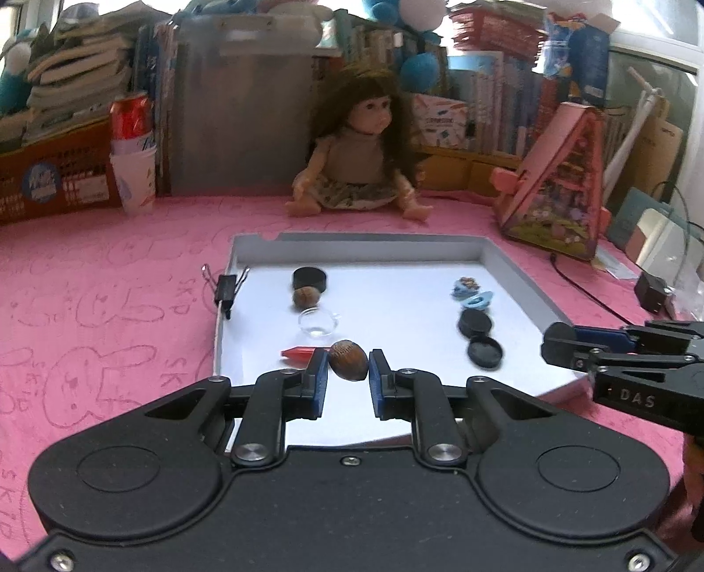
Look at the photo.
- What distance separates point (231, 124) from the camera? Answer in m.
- 0.464 meters.
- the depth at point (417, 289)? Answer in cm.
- 33.4 centimeters.
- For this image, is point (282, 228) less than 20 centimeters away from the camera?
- No.
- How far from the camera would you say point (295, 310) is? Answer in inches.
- 11.1 inches.
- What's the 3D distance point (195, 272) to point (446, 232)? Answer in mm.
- 350 millimeters.
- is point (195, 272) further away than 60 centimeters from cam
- No.
